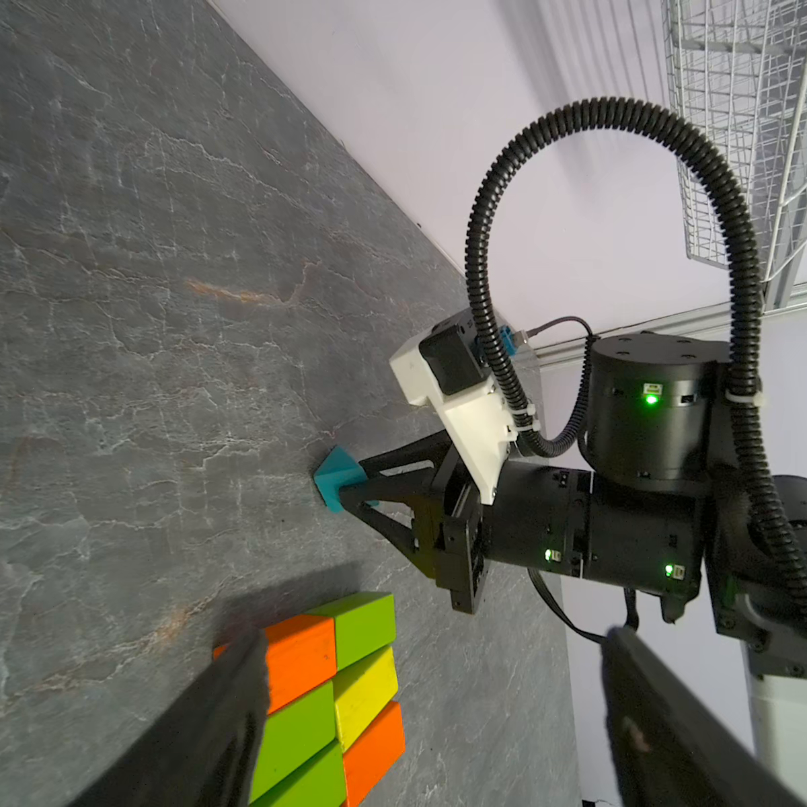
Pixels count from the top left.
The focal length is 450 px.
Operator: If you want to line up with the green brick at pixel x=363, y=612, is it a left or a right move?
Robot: left
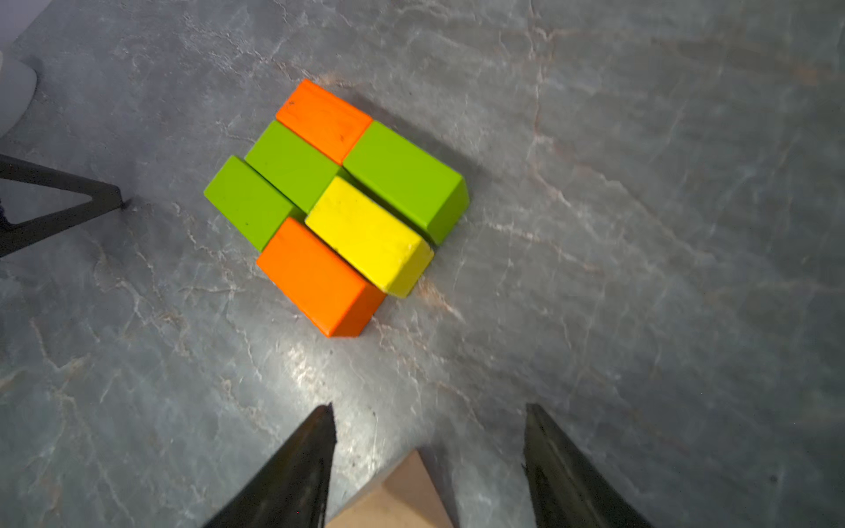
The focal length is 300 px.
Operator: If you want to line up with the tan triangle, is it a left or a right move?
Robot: left
